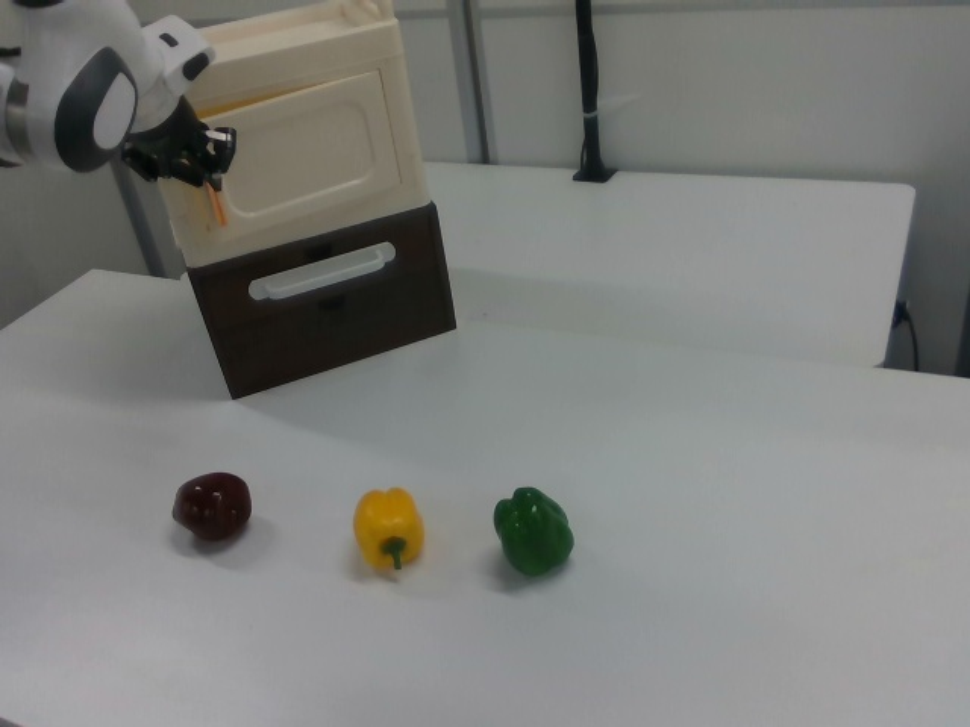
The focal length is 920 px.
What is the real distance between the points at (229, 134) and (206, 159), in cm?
6.3
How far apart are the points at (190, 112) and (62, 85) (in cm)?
20.6
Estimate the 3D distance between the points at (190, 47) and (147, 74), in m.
0.06
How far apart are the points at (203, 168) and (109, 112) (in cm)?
24.7
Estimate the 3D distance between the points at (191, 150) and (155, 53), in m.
0.15
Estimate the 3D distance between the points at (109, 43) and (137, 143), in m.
0.16
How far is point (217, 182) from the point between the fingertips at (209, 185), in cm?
2.3
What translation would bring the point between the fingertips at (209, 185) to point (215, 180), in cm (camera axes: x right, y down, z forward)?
1.4, -0.1, -2.1
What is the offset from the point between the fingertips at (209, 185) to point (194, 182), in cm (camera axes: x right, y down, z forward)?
-1.1, 0.1, -2.5
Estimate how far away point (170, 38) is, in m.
0.93
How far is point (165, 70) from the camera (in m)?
0.91
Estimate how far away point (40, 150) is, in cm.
80.3
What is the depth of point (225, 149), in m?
1.03
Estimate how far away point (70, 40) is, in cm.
78.8
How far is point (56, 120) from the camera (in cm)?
78.5
